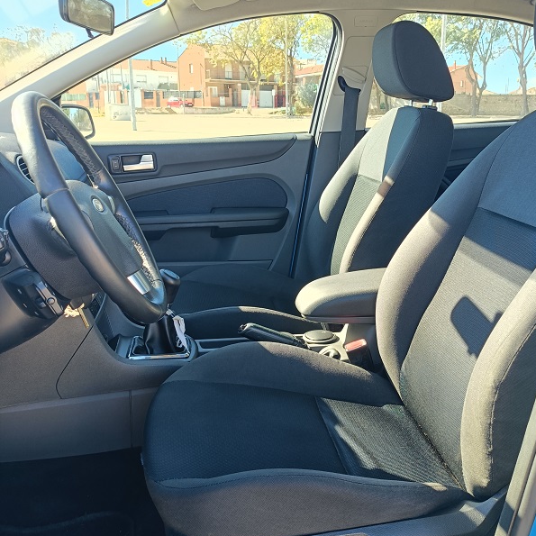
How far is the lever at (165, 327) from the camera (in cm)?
128.6
